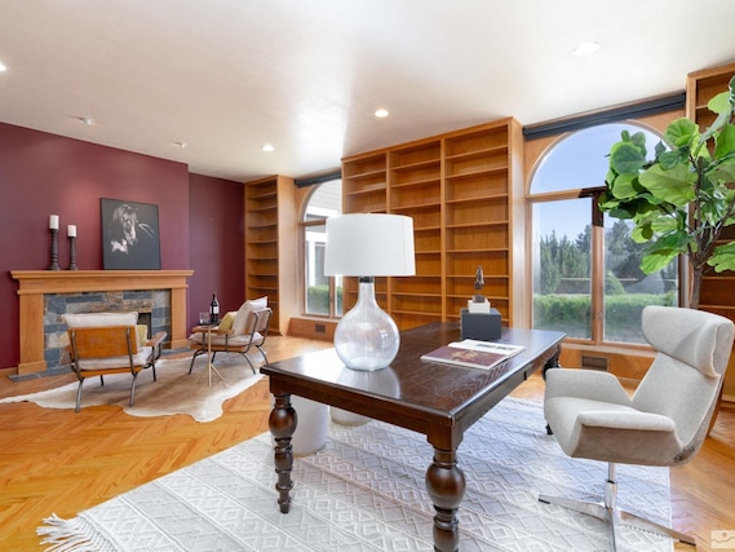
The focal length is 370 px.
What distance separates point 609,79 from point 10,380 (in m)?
6.33

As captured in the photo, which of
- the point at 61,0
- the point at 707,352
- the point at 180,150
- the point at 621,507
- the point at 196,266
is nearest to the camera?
the point at 707,352

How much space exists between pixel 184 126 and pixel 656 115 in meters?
4.80

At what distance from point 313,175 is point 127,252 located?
9.66 feet

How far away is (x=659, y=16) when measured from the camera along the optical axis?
7.57 feet

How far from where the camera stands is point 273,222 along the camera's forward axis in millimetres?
6800

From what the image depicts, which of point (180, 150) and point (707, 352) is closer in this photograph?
point (707, 352)

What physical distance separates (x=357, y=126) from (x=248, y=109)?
115cm

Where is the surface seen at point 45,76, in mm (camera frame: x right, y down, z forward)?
(-2630, -1630, 3123)

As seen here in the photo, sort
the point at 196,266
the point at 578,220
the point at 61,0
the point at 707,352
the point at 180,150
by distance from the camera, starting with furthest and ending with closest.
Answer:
the point at 196,266
the point at 180,150
the point at 578,220
the point at 61,0
the point at 707,352

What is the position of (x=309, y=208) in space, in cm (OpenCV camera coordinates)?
(-102, -118, 661)

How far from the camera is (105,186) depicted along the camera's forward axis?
4.84 metres

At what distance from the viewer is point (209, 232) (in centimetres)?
642

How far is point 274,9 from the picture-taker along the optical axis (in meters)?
2.29

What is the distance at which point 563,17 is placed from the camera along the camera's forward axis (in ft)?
7.65

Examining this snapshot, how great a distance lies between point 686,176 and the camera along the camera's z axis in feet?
7.27

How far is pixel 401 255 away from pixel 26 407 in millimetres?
3511

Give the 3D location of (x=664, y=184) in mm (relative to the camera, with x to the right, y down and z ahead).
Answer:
(1856, -573, 2289)

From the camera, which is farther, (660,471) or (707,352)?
(660,471)

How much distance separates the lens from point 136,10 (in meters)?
2.31

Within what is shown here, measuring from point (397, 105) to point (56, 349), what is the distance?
465 centimetres

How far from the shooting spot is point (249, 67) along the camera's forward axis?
2.95 metres

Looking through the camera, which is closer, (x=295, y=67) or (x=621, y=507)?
(x=621, y=507)
